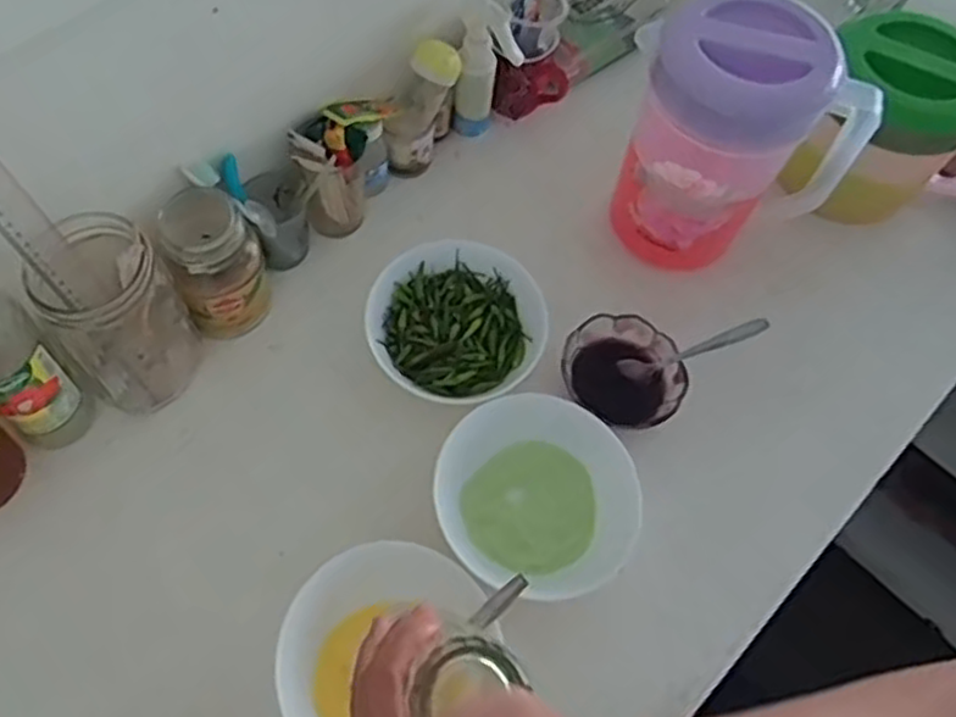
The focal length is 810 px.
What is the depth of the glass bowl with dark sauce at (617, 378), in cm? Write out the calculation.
Edges: (561, 372), (688, 373)
True span ≈ 10.3 cm
Span in pixels = √((688 - 561)² + (373 - 372)²) = 127 px
Depth = focal length · true span / span in pixels = 810 · 10.3 / 127 = 65.7 cm
